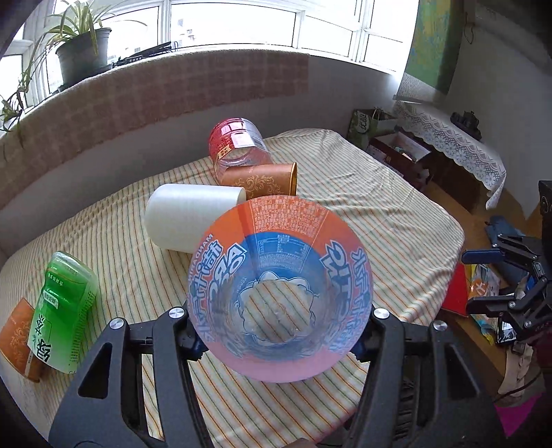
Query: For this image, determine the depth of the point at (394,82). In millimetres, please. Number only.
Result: 745
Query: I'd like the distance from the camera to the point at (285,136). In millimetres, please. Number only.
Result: 424
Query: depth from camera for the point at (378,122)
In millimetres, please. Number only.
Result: 655
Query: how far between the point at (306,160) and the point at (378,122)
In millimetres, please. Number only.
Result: 505
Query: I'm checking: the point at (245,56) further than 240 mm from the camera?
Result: Yes.
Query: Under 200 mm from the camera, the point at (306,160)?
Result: No.
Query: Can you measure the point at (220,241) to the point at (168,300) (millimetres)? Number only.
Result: 154
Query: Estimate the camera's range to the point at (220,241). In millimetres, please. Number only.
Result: 77
